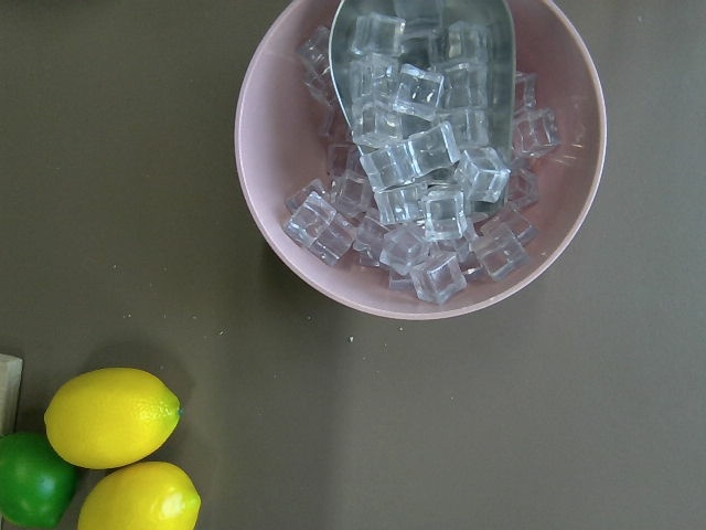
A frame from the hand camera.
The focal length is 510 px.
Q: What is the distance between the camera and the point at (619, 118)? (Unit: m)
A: 0.356 m.
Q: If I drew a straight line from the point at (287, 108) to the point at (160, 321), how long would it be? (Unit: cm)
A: 18.9 cm.
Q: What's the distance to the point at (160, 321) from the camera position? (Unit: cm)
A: 39.0 cm.
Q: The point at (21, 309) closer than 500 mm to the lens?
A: Yes.
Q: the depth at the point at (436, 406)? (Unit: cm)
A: 37.2 cm.
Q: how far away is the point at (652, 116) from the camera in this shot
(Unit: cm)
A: 35.4 cm.
